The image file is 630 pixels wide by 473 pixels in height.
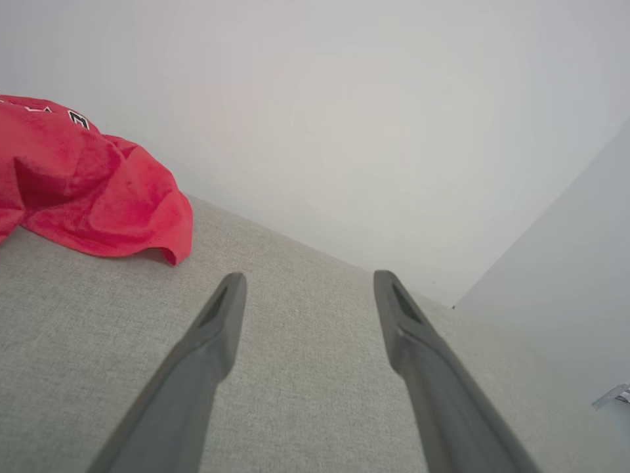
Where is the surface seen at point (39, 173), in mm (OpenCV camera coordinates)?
(-192, -44, 218)

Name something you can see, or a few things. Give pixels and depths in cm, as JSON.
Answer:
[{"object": "garment", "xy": [27, 177], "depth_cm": 21.6}]

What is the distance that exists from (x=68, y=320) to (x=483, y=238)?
74.7 cm

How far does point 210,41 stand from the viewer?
0.47 m

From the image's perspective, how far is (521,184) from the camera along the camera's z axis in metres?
0.66

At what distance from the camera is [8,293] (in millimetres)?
204

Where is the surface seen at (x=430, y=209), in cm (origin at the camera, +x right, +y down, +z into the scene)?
(23.9, -5.5, 67.3)

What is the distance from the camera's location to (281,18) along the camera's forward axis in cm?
46.4

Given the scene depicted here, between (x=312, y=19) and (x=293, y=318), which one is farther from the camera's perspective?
(x=312, y=19)

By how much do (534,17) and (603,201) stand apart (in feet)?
1.42

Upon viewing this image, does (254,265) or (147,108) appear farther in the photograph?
(147,108)

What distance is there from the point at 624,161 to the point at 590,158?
0.267 feet

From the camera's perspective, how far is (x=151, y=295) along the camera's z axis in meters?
0.25

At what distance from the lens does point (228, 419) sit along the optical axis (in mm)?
208

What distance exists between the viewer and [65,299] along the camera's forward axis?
219 millimetres

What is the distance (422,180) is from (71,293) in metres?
0.58

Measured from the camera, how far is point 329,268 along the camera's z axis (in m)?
0.41

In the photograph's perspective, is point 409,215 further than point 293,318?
Yes
